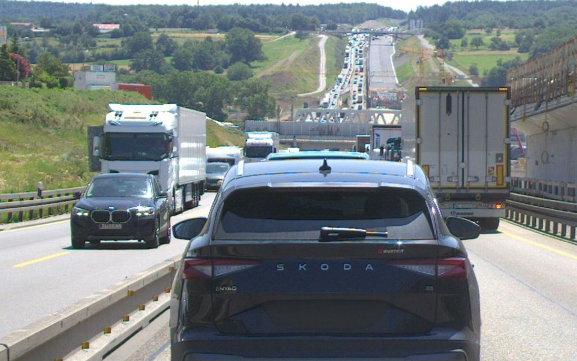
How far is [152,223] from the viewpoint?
40.9 metres

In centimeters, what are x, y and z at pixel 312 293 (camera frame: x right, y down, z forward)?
(13, 61, 1038)

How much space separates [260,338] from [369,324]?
59cm

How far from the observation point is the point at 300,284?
408 inches

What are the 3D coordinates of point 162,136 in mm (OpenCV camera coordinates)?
(-4639, -1624, 71023)

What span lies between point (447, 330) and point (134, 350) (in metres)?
6.77

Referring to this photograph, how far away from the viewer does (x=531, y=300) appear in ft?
77.0

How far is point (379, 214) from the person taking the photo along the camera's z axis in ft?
34.4

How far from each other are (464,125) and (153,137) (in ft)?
67.4

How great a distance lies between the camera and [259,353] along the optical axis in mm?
10371

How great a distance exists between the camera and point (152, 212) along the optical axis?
1613 inches

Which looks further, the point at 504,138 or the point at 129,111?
the point at 129,111

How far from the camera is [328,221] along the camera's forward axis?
34.6 feet

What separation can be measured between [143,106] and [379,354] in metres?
60.6

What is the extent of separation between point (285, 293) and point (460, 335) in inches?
38.2

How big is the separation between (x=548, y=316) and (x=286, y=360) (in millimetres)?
10642

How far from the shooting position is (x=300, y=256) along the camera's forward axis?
1031 cm

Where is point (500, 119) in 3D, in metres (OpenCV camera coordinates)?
(5.77, -1.65, 52.35)

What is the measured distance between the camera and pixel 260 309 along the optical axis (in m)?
10.4
